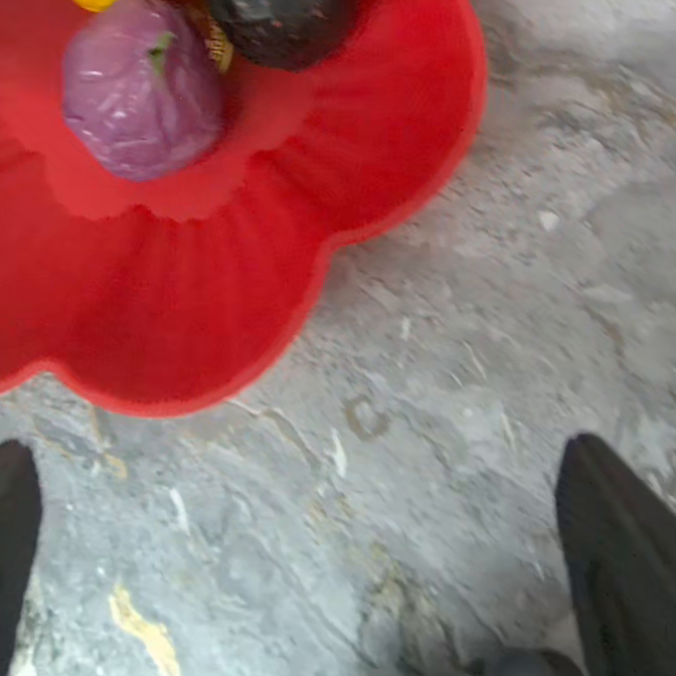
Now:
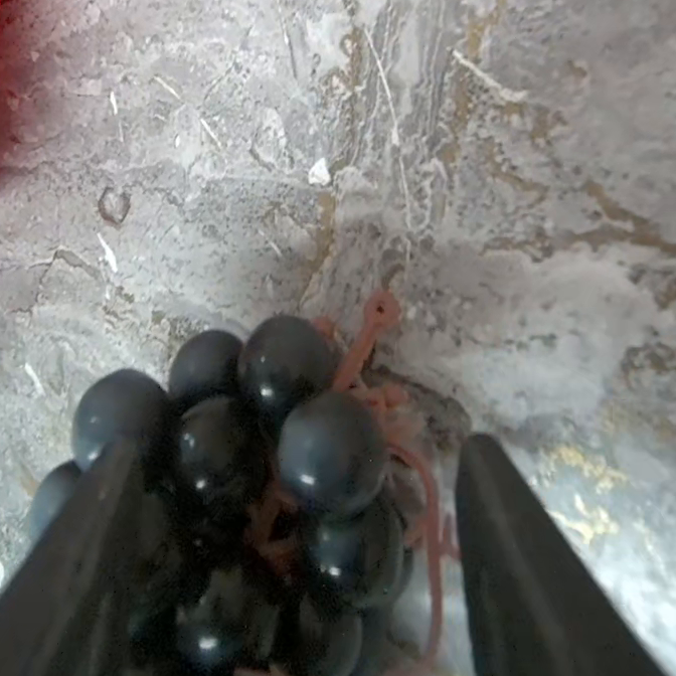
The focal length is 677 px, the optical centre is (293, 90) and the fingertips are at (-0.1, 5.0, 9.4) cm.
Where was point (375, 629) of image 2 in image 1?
out of view
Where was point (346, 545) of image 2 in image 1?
out of view
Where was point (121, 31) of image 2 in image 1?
[441, 275]
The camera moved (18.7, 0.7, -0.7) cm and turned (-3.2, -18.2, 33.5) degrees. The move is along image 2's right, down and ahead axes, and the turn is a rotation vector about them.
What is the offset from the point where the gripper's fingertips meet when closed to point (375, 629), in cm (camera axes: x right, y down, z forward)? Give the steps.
Match in image 1: out of view, so can't triangulate
Estimated depth ≈ 13.1 cm
Right of the camera ≈ 1.6 cm
Down from the camera ≈ 9.8 cm
Offset = (right, down, depth) − fingertips = (1.6, 9.8, 13.1) − (-0.1, 5.0, 9.4) = (1.7, 4.8, 3.7) cm
Between the fingers? no
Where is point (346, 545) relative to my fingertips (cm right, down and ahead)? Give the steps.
Match in image 1: out of view, so can't triangulate
Estimated depth ≈ 11.3 cm
Right of the camera ≈ 0.9 cm
Down from the camera ≈ 7.2 cm
Offset = (right, down, depth) − fingertips = (0.9, 7.2, 11.3) − (-0.1, 5.0, 9.4) = (1.0, 2.2, 1.9) cm
Between the fingers? no
